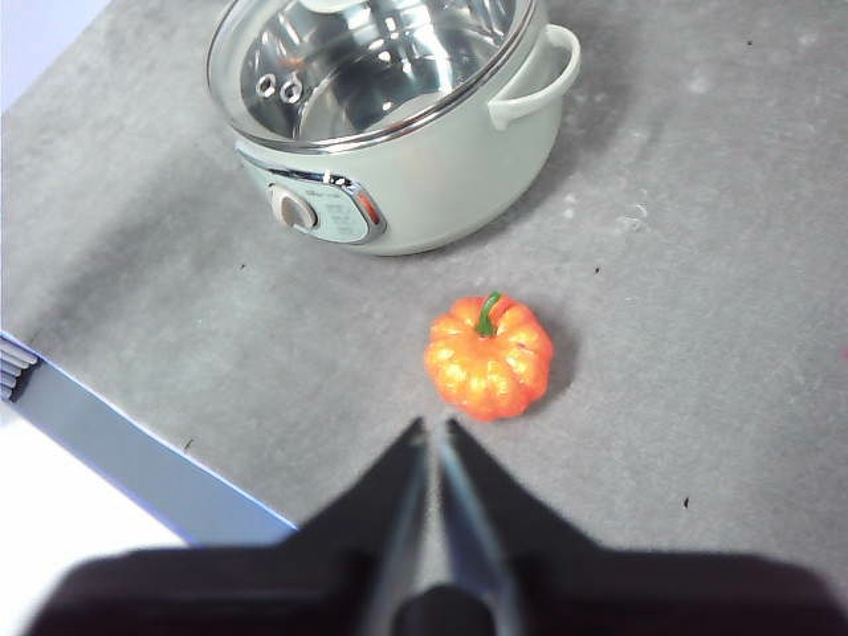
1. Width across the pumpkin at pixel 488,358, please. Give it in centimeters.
Approximately 8 cm.
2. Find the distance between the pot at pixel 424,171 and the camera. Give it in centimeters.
Looks like 38 cm.
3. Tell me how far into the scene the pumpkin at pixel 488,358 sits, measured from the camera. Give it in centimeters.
The depth is 37 cm.
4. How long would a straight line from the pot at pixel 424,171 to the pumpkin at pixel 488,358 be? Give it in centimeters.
13 cm
